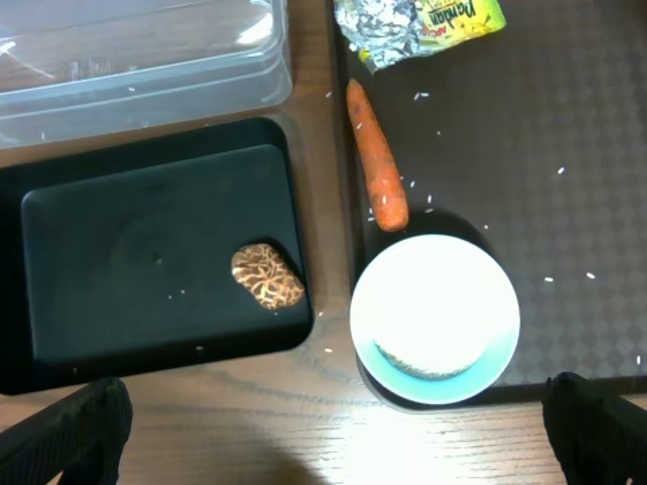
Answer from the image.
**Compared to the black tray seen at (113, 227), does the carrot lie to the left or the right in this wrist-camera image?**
right

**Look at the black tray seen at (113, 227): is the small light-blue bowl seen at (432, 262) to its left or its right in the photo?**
right

